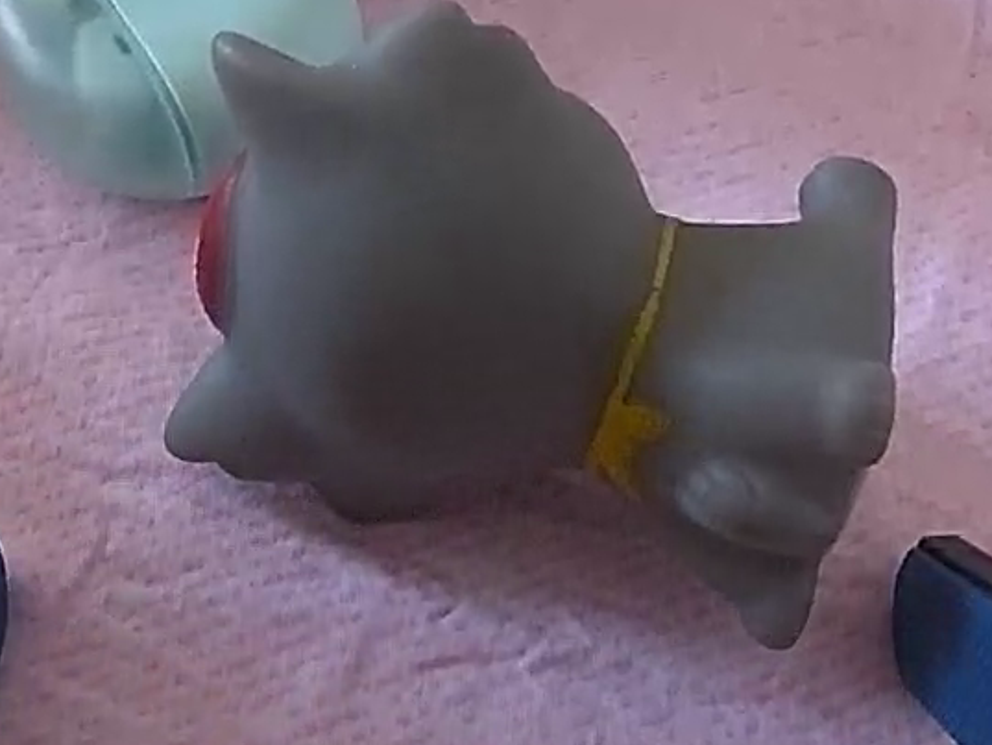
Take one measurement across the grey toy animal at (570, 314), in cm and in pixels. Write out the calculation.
Physical size ≈ 6.7 cm
Edges: (211, 203), (894, 414)
Size in pixels = sqrt((894 - 211)^2 + (414 - 203)^2) = 715 px
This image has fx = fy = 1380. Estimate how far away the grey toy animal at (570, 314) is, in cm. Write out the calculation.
Depth = focal length * physical size / size in pixels = 1380 * 6.7 / 715 = 12.9 cm
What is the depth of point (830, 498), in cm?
12.5
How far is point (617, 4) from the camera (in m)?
0.212
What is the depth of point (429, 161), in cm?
12.3
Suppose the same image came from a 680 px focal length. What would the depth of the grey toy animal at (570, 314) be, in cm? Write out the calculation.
Depth = focal length * physical size / size in pixels = 680 * 6.7 / 715 = 6.4 cm
